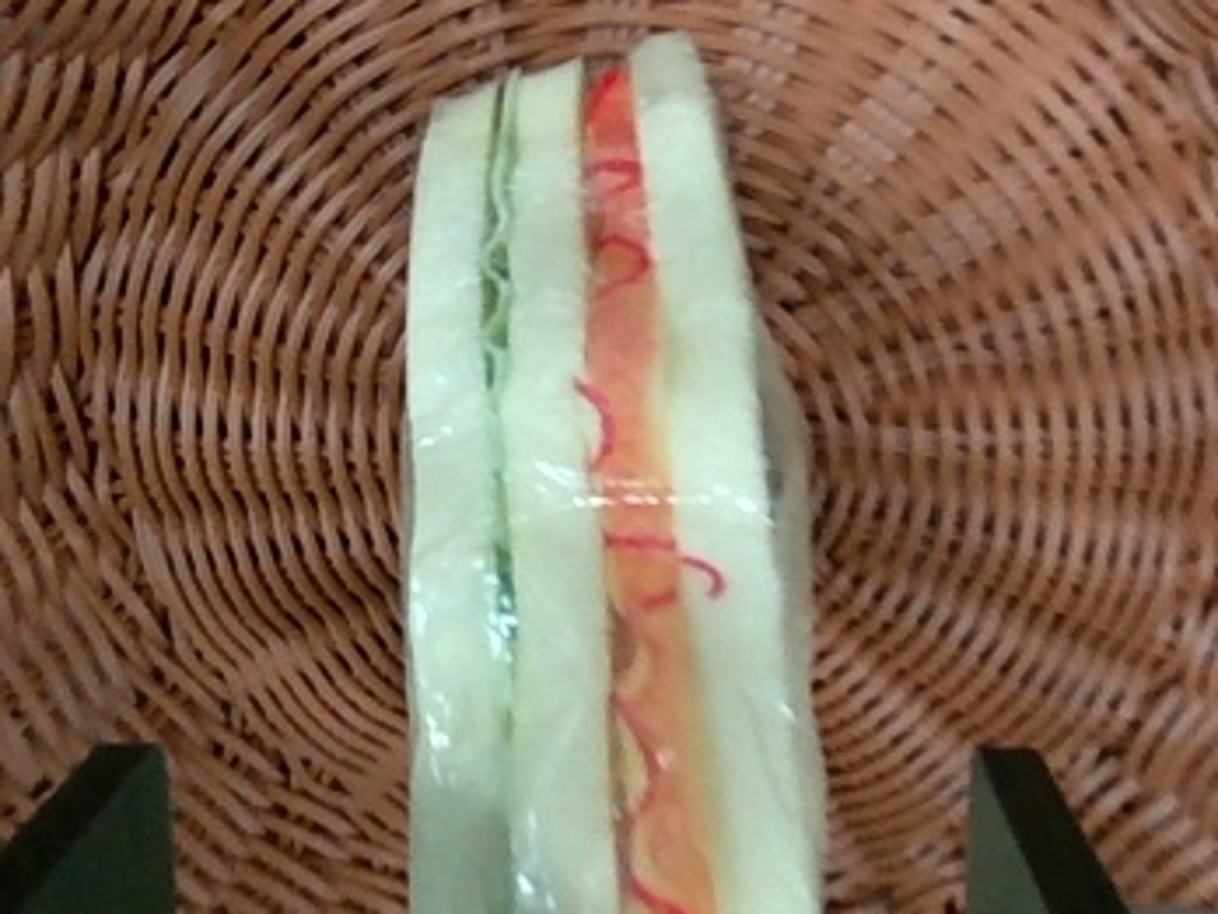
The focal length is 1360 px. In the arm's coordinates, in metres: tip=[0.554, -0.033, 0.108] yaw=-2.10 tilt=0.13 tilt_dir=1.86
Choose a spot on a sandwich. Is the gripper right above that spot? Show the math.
Sandwich: pixel (603, 628)
Spot straight below the gripper: (583, 757)
Gap right in the picture ≈ 0.001 m
Gap up in the picture ≈ 0.011 m
Picture right, in the arm's axes = (cos(yaw), sin(yaw)) = (cos(-2.10), sin(-2.10)) = (-0.505, -0.863)
Picture up, in the arm's axes = (-sin(yaw), cos(yaw)) = (0.863, -0.505)
Move = gap right · picture right + gap up · picture up = 0.001 · (-0.505, -0.863) + 0.011 · (0.863, -0.505) = (0.009, -0.006) m
Goal = tip + move = (0.554, -0.033) + (0.009, -0.006) = (0.563, -0.039) m
Distance to move = √(0.009² + (-0.006)²) = 0.011 m
Lined up (within 0.02 m)? 0.011 < 0.02, so yes
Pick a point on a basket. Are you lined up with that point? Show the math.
Basket: pixel (1198, 180)
Spot straight below the gripper: (583, 757)
Gap right in the picture ≈ 0.095 m
Gap up in the picture ≈ 0.057 m
Picture right, in the arm's axes = (cos(yaw), sin(yaw)) = (cos(-2.10), sin(-2.10)) = (-0.505, -0.863)
Picture up, in the arm's axes = (-sin(yaw), cos(yaw)) = (0.863, -0.505)
Move = gap right · picture right + gap up · picture up = 0.095 · (-0.505, -0.863) + 0.057 · (0.863, -0.505) = (0.001, -0.111) m
Goal = tip + move = (0.554, -0.033) + (0.001, -0.111) = (0.555, -0.144) m
Distance to move = √(0.001² + (-0.111)²) = 0.111 m
Lined up (within 0.02 m)? 0.111 ≥ 0.02, so no
